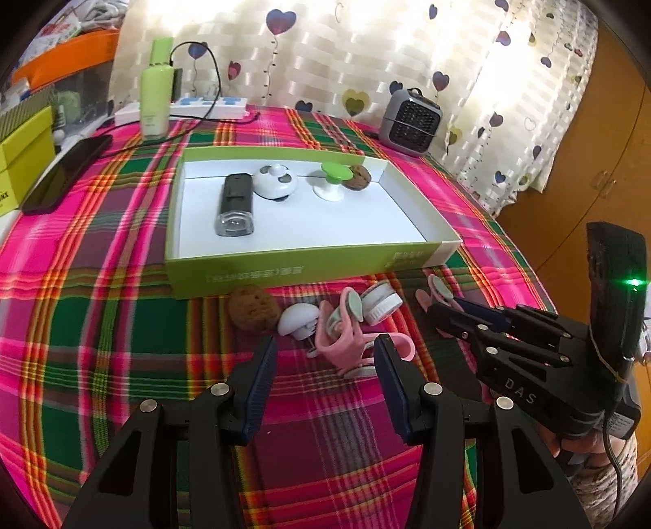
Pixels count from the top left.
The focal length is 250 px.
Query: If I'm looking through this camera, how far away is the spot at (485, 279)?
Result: 0.248 meters
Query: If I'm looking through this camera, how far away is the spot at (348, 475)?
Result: 0.101 meters
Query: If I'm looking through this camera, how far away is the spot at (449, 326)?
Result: 0.153 meters
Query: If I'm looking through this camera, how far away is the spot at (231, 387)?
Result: 0.076 meters
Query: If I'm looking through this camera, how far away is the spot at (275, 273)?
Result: 0.150 meters
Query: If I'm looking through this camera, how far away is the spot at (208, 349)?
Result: 0.125 meters
